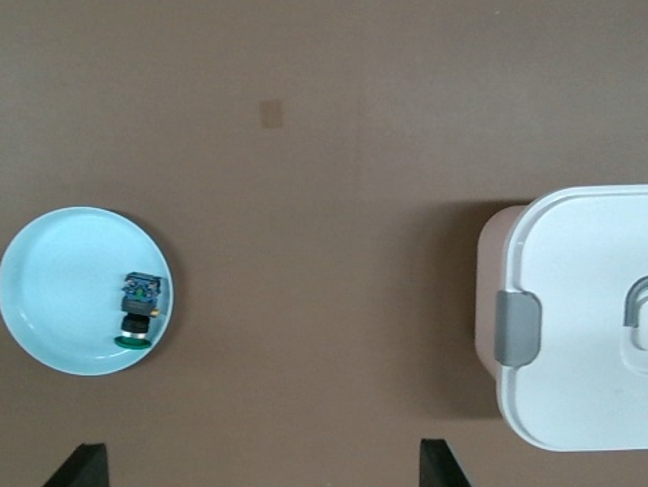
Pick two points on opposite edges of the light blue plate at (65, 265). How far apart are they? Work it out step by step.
Actual size ≈ 18.4 cm
Edges: (26, 350), (144, 231)
Size in the image = √((144 − 26)² + (350 − 231)²) = 168 px
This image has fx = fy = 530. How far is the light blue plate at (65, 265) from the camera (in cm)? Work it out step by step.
Distance = focal length × actual size ÷ size in the image = 530 × 18.4 ÷ 168 = 58.0 cm
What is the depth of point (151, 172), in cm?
56.5
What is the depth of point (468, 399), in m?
0.615
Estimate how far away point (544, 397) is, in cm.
45.5
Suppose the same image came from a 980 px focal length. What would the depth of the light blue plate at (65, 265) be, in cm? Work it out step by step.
Distance = focal length × actual size ÷ size in the image = 980 × 18.4 ÷ 168 = 107.3 cm
